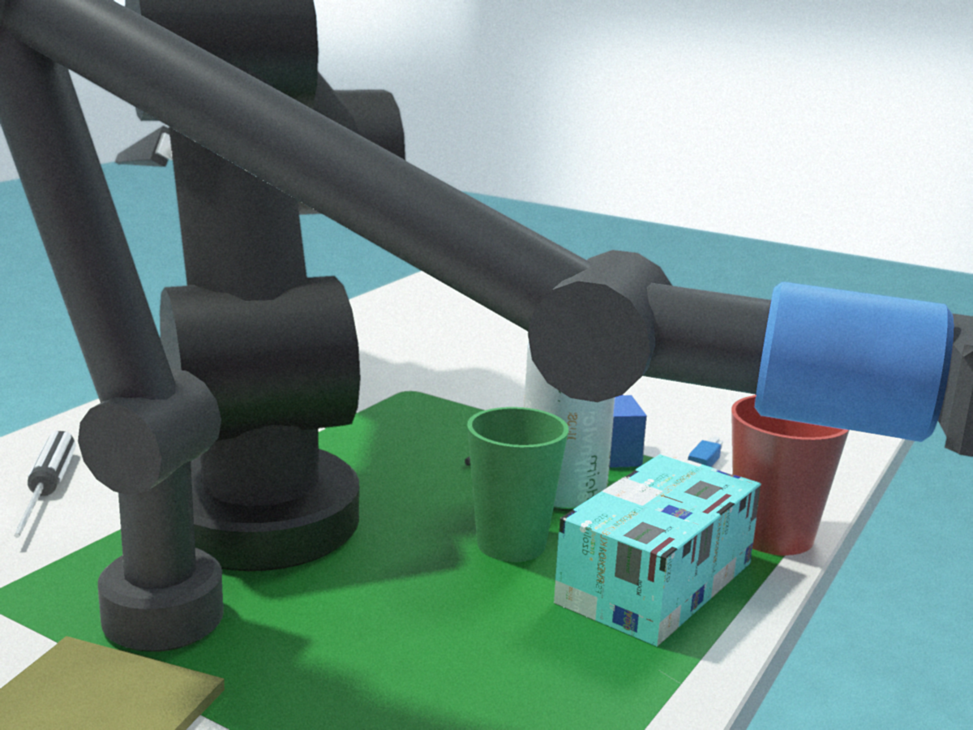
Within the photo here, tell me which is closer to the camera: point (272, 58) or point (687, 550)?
point (687, 550)

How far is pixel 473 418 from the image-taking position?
0.780 m

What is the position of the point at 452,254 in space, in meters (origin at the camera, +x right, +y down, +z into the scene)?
(-0.015, -0.049, 0.514)

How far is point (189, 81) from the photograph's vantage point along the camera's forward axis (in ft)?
1.790

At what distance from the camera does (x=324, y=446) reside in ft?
3.083

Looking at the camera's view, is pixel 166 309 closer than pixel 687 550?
No

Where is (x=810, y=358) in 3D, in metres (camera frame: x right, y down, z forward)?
(0.131, -0.002, 0.468)

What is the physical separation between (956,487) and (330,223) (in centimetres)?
311.3

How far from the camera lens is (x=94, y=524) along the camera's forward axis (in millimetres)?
804

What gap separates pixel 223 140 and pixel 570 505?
1.342 ft

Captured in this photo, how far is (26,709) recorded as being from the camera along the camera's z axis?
0.602 m

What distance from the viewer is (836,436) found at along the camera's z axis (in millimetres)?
766

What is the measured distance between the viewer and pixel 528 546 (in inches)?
30.55

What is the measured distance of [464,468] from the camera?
91.2cm

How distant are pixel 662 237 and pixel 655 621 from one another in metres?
4.634

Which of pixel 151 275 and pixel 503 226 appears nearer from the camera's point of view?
pixel 503 226

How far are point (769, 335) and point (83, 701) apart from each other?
0.401 metres

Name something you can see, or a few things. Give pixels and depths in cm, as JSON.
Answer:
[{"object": "screwdriver", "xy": [48, 470], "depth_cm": 83.3}, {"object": "plug", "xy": [706, 452], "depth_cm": 92.8}]
